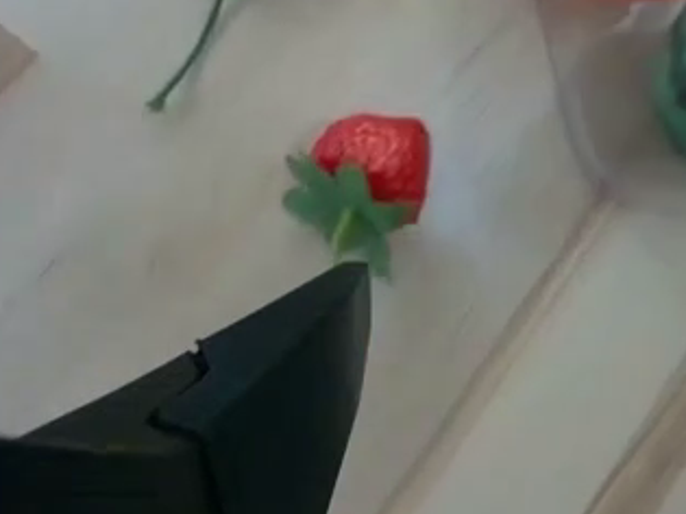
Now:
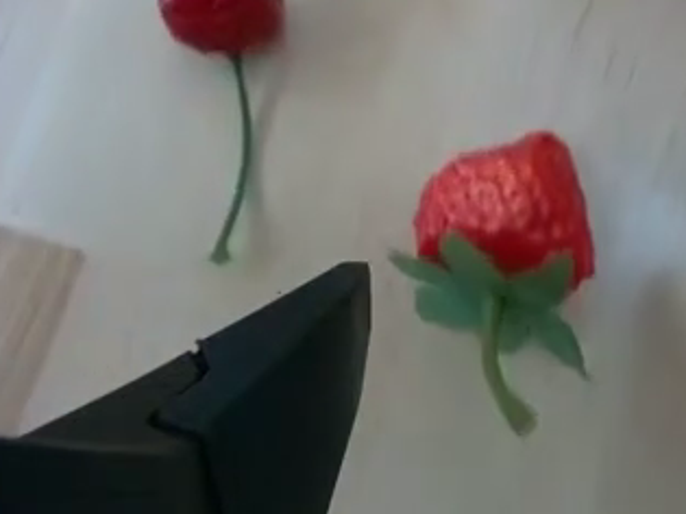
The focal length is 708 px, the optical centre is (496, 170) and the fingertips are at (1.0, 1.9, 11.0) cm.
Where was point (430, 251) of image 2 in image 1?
[329, 164]
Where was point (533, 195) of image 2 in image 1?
[405, 159]
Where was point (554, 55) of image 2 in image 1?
[442, 73]
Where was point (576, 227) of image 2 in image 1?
[420, 189]
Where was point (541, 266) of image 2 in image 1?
[392, 204]
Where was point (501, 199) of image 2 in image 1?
[385, 153]
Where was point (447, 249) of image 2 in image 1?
[342, 168]
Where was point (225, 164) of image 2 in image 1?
[183, 38]
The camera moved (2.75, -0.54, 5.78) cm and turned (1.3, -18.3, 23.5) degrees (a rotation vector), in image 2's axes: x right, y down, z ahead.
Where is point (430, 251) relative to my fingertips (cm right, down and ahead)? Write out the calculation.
In image 1: (329, 164)
Lens distortion: small
Corrected for the turn = (329, 164) rotated by (-1.3, 18.3, -23.5) degrees = (566, 200)
Disparity in x = 566 - 430 = 136 px
Pixels from centre = 566 - 496 = 70 px
Depth = (focal length * move right - pixels from centre * move ahead) / disparity = (708 * 2.75 - 70 * 5.78) / 136 = (1947 - 404.6) / 136 = 1542.4 / 136 = 11.3 cm
Right of the camera = (x - centre x) * depth / focal length = (430 - 496) * 11.3 / 708 = -1.1 cm
Down from the camera = (y - centre y) * depth / focal length = (251 - 170) * 11.3 / 708 = 1.3 cm
From the fingertips = (right, down, depth) - fingertips = (-1.1, 1.3, 11.3) - (1.0, 1.9, 11.0) = (-2.1, -0.6, 0.3) cm
Would the fingertips close on that exact spot? maybe
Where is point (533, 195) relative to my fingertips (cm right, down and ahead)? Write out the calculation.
In image 1: (405, 159)
Lens distortion: small
Corrected for the turn = (405, 159) rotated by (-1.3, 18.3, -23.5) degrees = (633, 166)
Disparity in x = 633 - 533 = 100 px
Pixels from centre = 633 - 496 = 137 px
Depth = (focal length * move right - pixels from centre * move ahead) / disparity = (708 * 2.75 - 137 * 5.78) / 100 = (1947 - 791.86) / 100 = 1155.14 / 100 = 11.6 cm
Right of the camera = (x - centre x) * depth / focal length = (533 - 496) * 11.6 / 708 = 0.6 cm
Down from the camera = (y - centre y) * depth / focal length = (195 - 170) * 11.6 / 708 = 0.4 cm
From the fingertips = (right, down, depth) - fingertips = (0.6, 0.4, 11.6) - (1.0, 1.9, 11.0) = (-0.4, -1.5, 0.6) cm
Would the fingertips close on that exact spot? maybe
